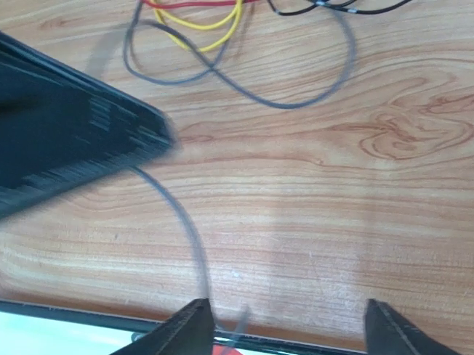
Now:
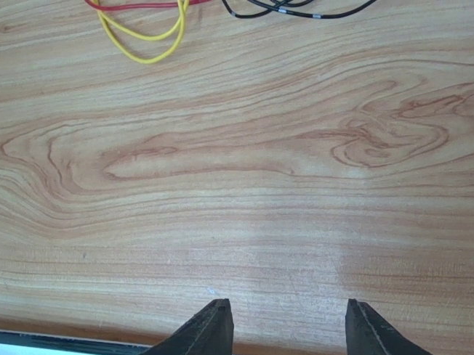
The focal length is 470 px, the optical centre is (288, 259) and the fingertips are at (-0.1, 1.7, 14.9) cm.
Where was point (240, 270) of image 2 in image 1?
[265, 255]
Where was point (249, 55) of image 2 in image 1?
[287, 51]
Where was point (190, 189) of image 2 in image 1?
[222, 176]
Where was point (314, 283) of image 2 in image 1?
[335, 269]
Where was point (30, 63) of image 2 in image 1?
[81, 54]
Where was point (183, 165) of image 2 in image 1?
[217, 153]
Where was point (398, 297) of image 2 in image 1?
[416, 285]
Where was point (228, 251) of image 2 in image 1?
[254, 236]
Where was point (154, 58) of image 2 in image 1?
[199, 50]
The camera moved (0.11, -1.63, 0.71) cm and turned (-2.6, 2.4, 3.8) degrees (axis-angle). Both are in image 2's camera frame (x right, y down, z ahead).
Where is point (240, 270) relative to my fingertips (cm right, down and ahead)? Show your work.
In image 1: (265, 255)
Lens distortion: small
Corrected for the turn = (265, 255) rotated by (2.6, -2.4, -3.8) degrees = (244, 236)
Disparity in y = 236 − 270 = -34 px
Pixels from centre = 236 − 259 = -23 px
Depth = (focal length × move down − pixels from centre × move ahead) / disparity = (470 × (-1.63) − (-23) × 0.71) / (-34) = (-766.1 − (-16.33)) / (-34) = -749.77 / (-34) = 22.1 cm
Right of the camera = (x − centre x) × depth / focal length = (240 − 288) × 22.1 / 470 = -2.3 cm
Down from the camera = (y − centre y) × depth / focal length = (270 − 259) × 22.1 / 470 = 0.5 cm
From the fingertips = (right, down, depth) − fingertips = (-2.3, 0.5, 22.1) − (-0.1, 1.7, 14.9) = (-2.2, -1.2, 7.2) cm
Would the fingertips close on that exact spot? no
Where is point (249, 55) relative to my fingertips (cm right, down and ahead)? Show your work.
In image 1: (287, 51)
Lens distortion: small
Corrected for the turn = (287, 51) rotated by (2.6, -2.4, -3.8) degrees = (252, 26)
Disparity in y = 26 − 55 = -29 px
Pixels from centre = 26 − 259 = -233 px
Depth = (focal length × move down − pixels from centre × move ahead) / disparity = (470 × (-1.63) − (-233) × 0.71) / (-29) = (-766.1 − (-165.43)) / (-29) = -600.67 / (-29) = 20.7 cm
Right of the camera = (x − centre x) × depth / focal length = (249 − 288) × 20.7 / 470 = -1.7 cm
Down from the camera = (y − centre y) × depth / focal length = (55 − 259) × 20.7 / 470 = -9.0 cm
From the fingertips = (right, down, depth) − fingertips = (-1.7, -9.0, 20.7) − (-0.1, 1.7, 14.9) = (-1.6, -10.7, 5.8) cm
Would the fingertips close on that exact spot? no
